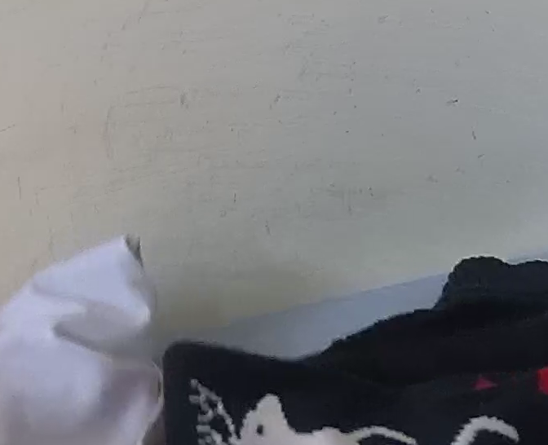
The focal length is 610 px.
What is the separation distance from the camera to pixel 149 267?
0.286 meters

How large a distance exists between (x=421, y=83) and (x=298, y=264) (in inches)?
4.10

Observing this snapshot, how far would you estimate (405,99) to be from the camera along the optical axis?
0.275 meters

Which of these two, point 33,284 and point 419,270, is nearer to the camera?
point 33,284

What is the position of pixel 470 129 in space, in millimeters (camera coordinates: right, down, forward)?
(93, -48, 285)

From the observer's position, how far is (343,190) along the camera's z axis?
0.287m

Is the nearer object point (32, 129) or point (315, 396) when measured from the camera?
point (315, 396)

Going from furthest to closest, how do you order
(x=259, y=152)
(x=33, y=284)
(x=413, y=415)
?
1. (x=259, y=152)
2. (x=33, y=284)
3. (x=413, y=415)

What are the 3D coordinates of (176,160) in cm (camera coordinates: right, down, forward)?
(-4.4, -2.8, 26.9)

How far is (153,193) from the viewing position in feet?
0.896

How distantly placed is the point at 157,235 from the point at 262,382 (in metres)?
0.115

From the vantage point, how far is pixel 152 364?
0.221 m

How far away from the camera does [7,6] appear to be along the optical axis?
0.758 ft

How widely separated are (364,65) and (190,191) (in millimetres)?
95

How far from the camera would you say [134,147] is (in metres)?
0.264

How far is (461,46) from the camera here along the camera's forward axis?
0.268 m

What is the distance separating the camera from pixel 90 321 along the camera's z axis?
0.688ft

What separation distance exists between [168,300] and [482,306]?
148 mm

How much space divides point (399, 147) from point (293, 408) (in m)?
0.147

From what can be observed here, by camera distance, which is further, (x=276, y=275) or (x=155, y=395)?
(x=276, y=275)

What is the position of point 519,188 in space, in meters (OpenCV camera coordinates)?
(0.126, -0.020, 0.301)

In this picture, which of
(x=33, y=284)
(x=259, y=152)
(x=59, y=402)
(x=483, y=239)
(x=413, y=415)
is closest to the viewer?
(x=413, y=415)

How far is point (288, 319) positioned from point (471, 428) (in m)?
0.147
